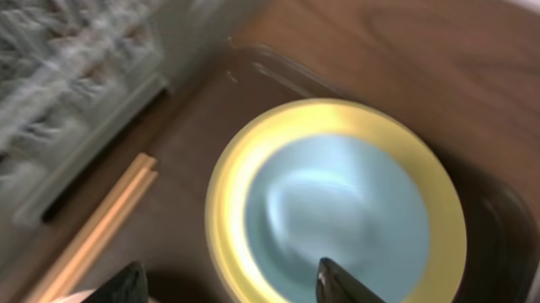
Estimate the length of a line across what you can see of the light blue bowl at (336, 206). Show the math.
Real span ≈ 14.0 cm
Edges: (246, 231), (427, 213)
Span in pixels = √((427 − 246)² + (231 − 213)²) = 182 px
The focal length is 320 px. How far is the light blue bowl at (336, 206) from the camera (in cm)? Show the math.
Depth = focal length × real span / span in pixels = 320 × 14.0 / 182 = 24.6 cm
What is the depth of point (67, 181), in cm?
23.4
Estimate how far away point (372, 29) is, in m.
0.32
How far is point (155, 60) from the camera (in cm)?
24.0
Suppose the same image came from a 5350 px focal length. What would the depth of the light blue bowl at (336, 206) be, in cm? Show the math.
Depth = focal length × real span / span in pixels = 5350 × 14.0 / 182 = 411.5 cm
